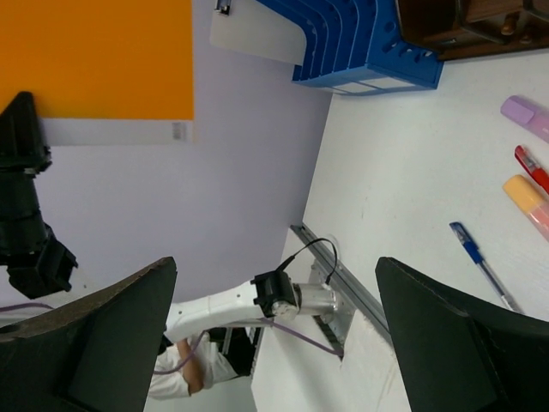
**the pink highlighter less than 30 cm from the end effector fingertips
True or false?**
false

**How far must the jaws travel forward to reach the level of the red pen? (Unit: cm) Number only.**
17.9

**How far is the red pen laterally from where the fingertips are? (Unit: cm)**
right by 27.2

